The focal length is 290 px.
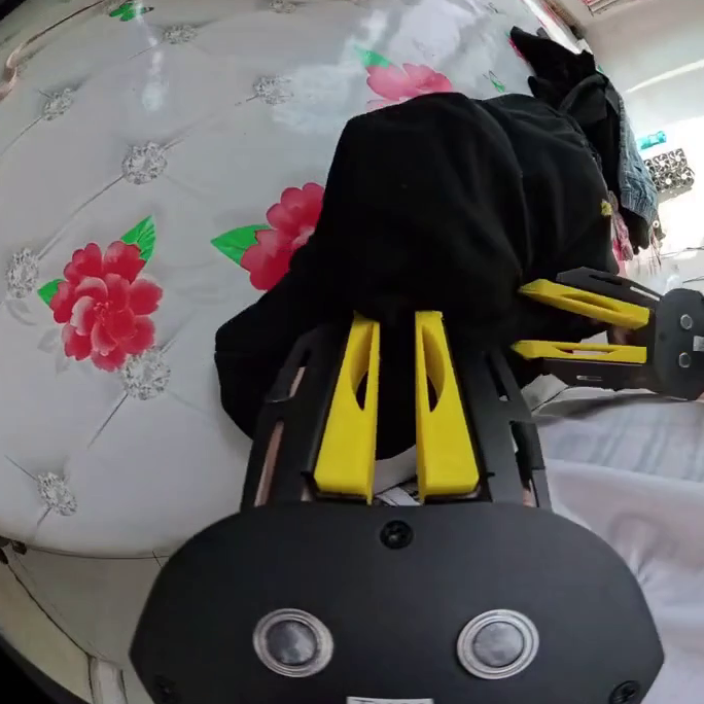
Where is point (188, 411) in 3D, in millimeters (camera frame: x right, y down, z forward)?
(-115, 44, 189)

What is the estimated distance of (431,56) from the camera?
0.26 m

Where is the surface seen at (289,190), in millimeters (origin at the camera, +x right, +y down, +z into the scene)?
(-55, -128, 211)

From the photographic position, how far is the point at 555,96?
1.214ft

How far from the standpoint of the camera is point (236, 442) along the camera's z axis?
20.3 cm

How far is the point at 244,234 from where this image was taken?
0.20 meters

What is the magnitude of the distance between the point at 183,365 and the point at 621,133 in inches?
42.80

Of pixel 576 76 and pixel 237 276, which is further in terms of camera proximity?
pixel 576 76

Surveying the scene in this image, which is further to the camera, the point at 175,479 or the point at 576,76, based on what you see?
the point at 576,76

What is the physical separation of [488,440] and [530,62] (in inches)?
36.04

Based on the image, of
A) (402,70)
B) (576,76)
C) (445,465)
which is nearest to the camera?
(445,465)

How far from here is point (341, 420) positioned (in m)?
0.08

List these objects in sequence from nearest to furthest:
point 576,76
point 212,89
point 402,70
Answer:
point 212,89 < point 402,70 < point 576,76

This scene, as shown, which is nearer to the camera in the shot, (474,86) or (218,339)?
(218,339)

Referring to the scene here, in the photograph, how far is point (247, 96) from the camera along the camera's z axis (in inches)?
7.30

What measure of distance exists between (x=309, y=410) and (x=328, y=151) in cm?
23.7

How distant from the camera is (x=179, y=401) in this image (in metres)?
0.19

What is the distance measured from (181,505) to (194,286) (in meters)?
0.16

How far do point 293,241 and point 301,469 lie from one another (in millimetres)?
189

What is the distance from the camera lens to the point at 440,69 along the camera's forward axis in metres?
0.27

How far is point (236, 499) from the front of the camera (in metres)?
0.20

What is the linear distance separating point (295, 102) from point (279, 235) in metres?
0.14

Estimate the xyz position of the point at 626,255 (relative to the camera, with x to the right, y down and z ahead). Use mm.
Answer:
(849, -276, 595)
